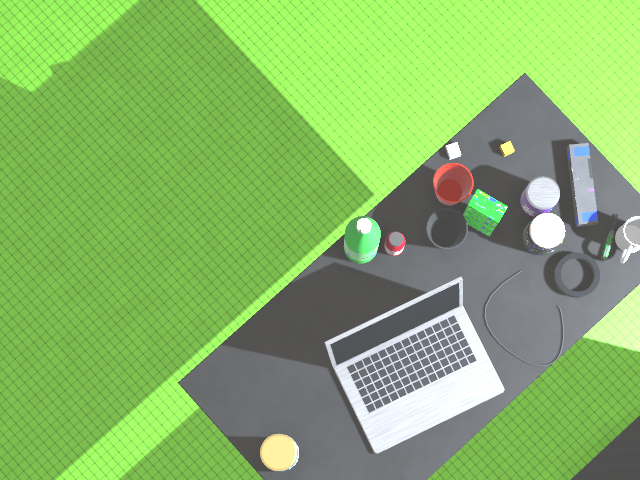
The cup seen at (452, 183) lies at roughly 3.66 meters from the camera.
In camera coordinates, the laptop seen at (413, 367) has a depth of 3.60 meters.
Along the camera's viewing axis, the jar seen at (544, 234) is 3.54 meters out.
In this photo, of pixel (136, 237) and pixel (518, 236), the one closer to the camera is pixel (518, 236).
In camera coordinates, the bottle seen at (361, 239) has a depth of 3.42 meters.
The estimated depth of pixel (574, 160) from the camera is 3.64 meters.
